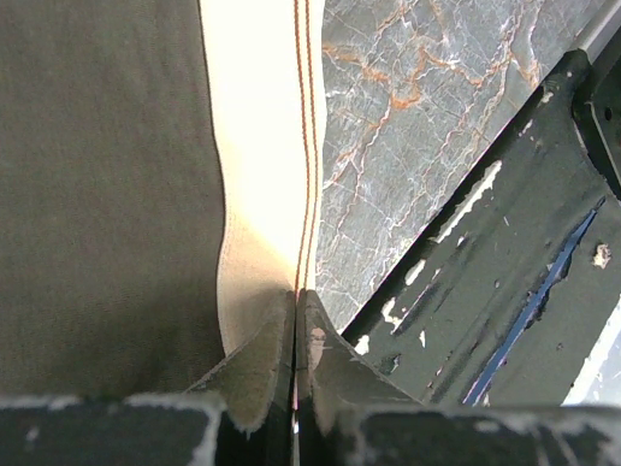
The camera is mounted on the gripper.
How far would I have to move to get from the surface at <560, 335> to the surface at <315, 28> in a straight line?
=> Approx. 17.4 cm.
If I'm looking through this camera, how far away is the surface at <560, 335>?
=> Approx. 23.5 cm.
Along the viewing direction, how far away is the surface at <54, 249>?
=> Approx. 12.0 cm.
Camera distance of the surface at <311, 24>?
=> Approx. 15.1 cm.
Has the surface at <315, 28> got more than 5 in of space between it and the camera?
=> Yep.
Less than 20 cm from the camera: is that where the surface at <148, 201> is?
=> Yep.
